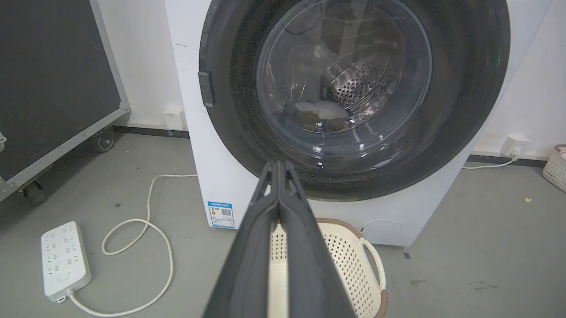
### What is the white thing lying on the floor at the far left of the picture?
A power strip

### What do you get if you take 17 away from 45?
Taking 17 away from 45 leaves 28.

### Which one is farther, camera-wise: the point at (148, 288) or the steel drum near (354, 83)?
the point at (148, 288)

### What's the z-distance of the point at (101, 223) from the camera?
69.4 centimetres

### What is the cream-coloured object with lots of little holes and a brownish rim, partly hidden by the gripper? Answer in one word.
Basket

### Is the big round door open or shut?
The round door is shut.

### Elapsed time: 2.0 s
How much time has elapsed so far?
2.0 seconds

